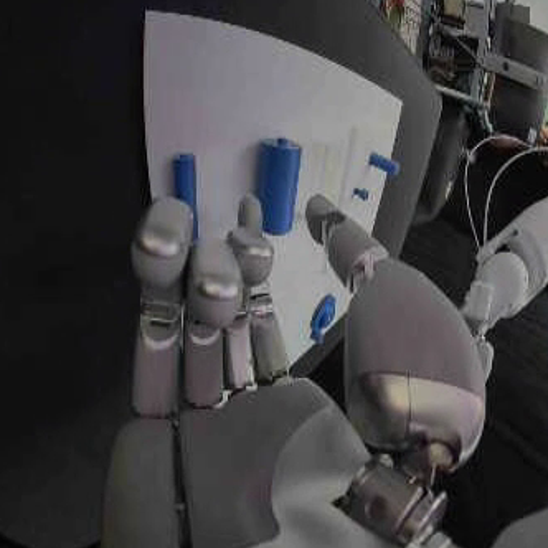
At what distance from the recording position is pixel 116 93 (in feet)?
0.289

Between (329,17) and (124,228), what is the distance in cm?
21.3

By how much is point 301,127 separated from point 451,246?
2.821 meters

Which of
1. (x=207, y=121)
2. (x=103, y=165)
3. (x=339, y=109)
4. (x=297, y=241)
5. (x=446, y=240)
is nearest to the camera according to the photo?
(x=103, y=165)

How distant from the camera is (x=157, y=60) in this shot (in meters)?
0.090

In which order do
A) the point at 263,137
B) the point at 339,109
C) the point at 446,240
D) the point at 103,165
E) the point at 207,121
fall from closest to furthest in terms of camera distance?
the point at 103,165
the point at 207,121
the point at 263,137
the point at 339,109
the point at 446,240

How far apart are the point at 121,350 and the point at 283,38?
236 millimetres

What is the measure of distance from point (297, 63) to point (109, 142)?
0.143 meters

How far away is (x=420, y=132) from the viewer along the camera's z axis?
1.326 ft

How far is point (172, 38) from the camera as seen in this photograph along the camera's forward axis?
8.8 centimetres

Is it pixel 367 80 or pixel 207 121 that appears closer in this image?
pixel 207 121

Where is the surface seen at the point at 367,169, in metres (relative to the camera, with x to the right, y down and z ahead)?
(0.132, -0.119, 0.282)

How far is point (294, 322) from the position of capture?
330 mm

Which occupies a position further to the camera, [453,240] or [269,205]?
[453,240]

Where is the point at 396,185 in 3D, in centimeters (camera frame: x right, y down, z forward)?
(26.7, -15.2, 41.9)

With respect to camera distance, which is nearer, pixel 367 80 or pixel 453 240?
pixel 367 80

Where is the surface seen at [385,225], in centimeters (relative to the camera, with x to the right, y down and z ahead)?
(25.6, -8.8, 46.3)

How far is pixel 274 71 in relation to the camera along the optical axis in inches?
5.36

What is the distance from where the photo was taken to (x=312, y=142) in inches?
7.61

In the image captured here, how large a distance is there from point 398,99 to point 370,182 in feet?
0.409

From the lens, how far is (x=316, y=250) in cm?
28.0

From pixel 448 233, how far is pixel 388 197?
2.721 m

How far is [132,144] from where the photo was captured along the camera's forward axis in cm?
10.8
